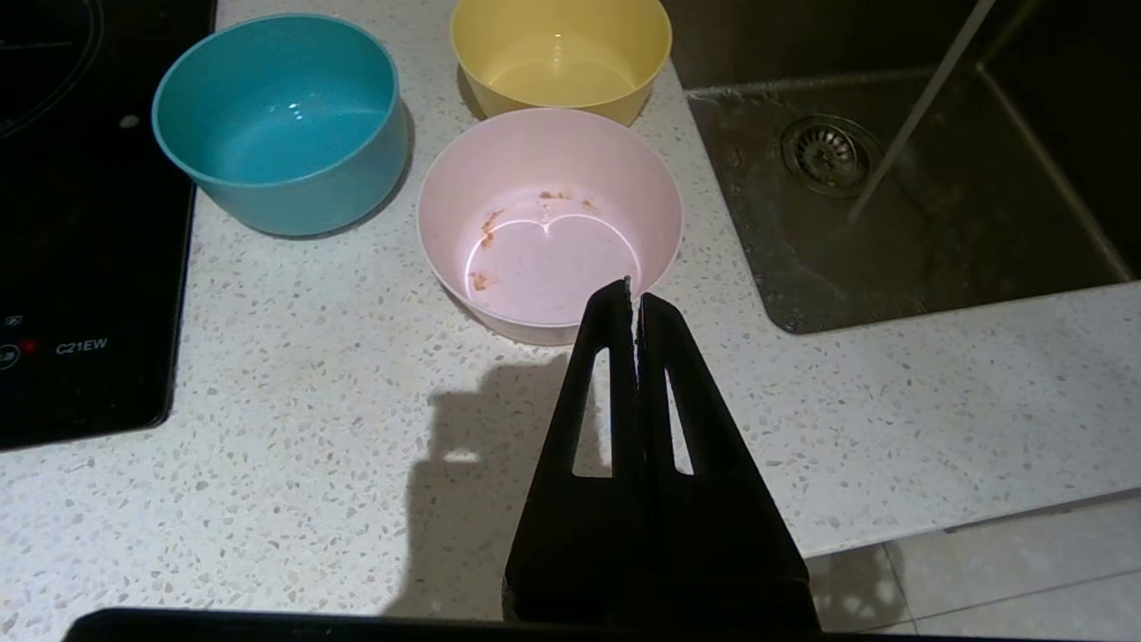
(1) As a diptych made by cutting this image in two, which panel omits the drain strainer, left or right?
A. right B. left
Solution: B
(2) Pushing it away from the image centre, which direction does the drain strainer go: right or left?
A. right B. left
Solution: A
